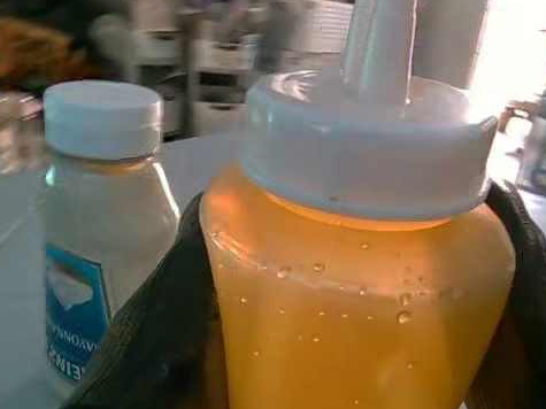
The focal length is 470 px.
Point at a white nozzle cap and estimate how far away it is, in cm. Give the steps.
Location: (98, 120)
Endpoints: (45, 120), (161, 120)
Span in the image = 161 − 45 = 116 px
True span ≈ 3.6 cm
Depth = focal length × true span / span in the image = 470 × 3.6 / 116 = 14.6 cm
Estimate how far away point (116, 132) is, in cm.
14.6
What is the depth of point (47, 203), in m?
0.16
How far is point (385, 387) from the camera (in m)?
0.06
